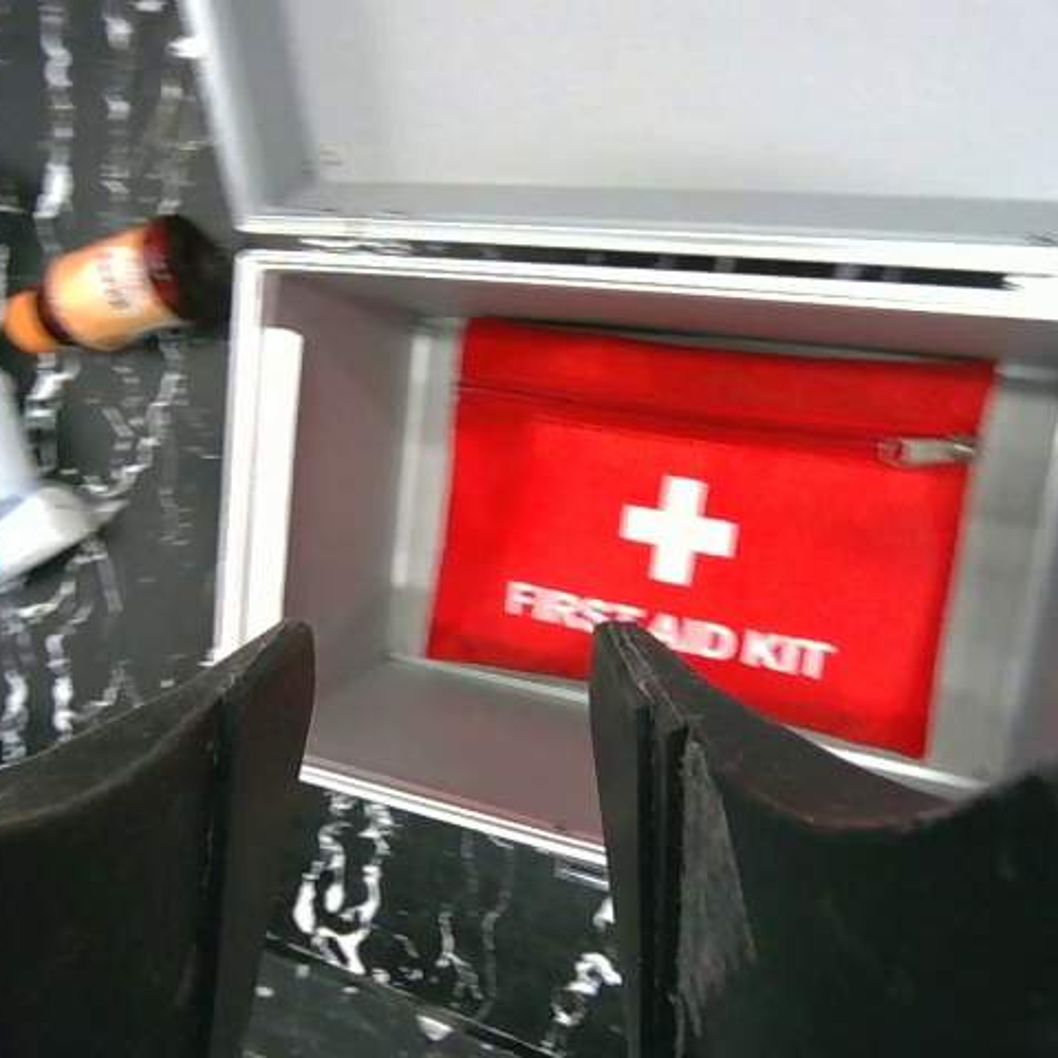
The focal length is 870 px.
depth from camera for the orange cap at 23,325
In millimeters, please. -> Its depth is about 394 millimeters.
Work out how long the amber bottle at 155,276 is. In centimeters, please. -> About 11.0 centimeters, I think.
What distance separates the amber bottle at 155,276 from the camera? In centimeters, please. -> Close to 35.7 centimeters.
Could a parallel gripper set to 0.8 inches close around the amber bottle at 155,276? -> no
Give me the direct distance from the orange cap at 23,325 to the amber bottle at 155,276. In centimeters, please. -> About 8.5 centimeters apart.
